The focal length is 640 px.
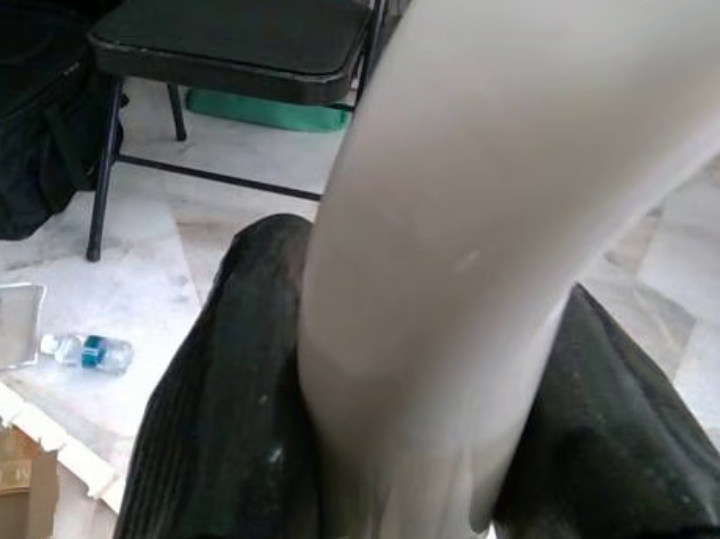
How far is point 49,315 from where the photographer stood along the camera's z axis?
917 mm

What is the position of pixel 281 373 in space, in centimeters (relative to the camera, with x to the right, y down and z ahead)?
(-0.8, 1.0, 6.1)

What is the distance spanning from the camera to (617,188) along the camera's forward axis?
0.062m

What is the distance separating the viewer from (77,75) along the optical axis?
1.049 meters

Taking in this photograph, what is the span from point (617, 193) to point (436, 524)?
1.51 inches

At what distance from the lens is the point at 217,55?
31.09 inches

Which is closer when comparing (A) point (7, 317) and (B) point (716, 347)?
(A) point (7, 317)

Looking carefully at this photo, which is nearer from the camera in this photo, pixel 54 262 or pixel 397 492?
pixel 397 492

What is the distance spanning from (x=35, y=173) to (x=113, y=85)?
218 mm

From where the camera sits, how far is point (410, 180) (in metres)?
0.066

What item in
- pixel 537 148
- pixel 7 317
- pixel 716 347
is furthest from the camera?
pixel 716 347

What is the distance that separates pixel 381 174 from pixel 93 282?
1010 mm

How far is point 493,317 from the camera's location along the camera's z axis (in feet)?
0.222

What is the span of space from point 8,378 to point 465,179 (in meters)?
0.936

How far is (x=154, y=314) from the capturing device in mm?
957

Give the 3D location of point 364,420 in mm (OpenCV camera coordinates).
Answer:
(0, 15, 61)

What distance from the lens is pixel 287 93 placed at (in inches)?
31.18

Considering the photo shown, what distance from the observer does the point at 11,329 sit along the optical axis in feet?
2.914

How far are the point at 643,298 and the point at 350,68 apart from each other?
0.720 m

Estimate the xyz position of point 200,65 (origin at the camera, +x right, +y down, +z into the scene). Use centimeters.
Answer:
(-20.9, -26.7, 78.4)

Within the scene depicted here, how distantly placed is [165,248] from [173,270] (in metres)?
0.056

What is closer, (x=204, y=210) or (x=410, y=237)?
(x=410, y=237)

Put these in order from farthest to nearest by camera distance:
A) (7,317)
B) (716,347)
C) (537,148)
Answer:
(716,347) > (7,317) > (537,148)
